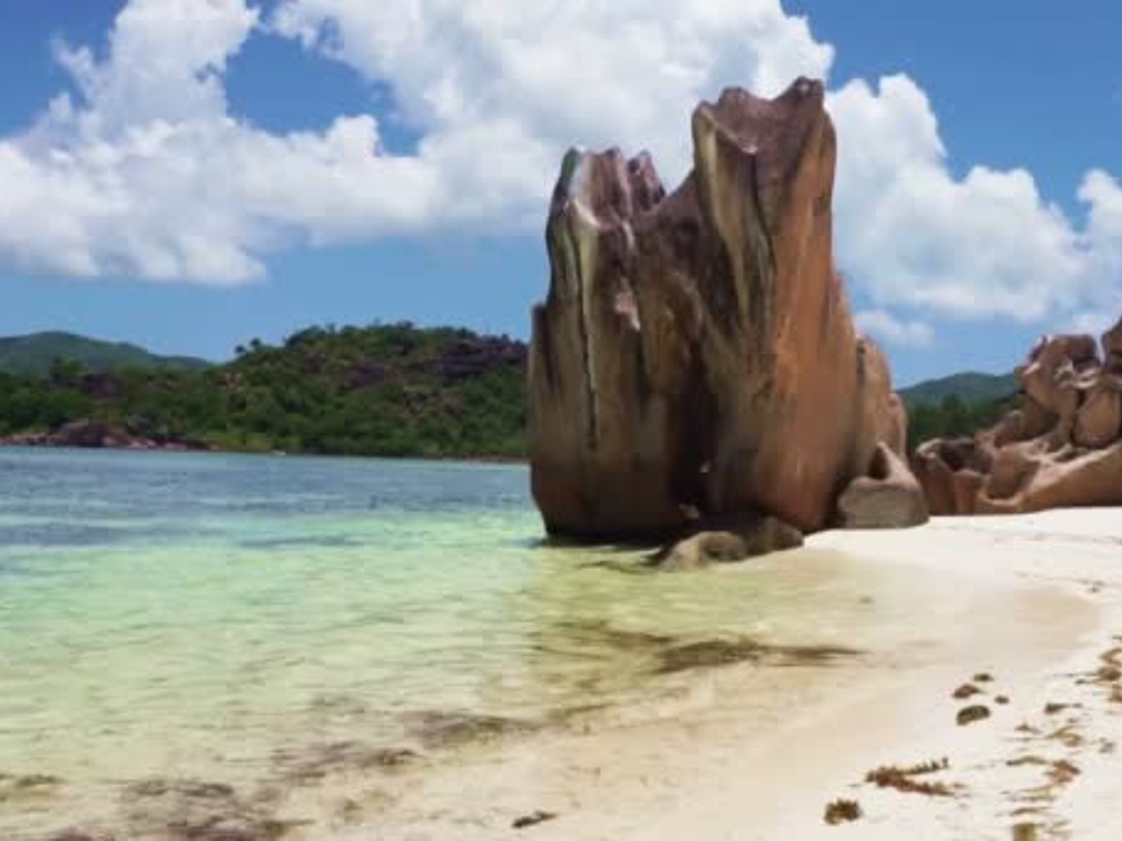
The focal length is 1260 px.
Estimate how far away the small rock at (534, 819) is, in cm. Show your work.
Edge pixels: (511, 826), (553, 812)
True size ~ 16.3 cm
Size in pixels = sqrt((553 - 511)**2 + (826 - 812)**2) = 44 px
Depth = focal length * true size / size in pixels = 1260 * 16.3 / 44 = 466.8 cm
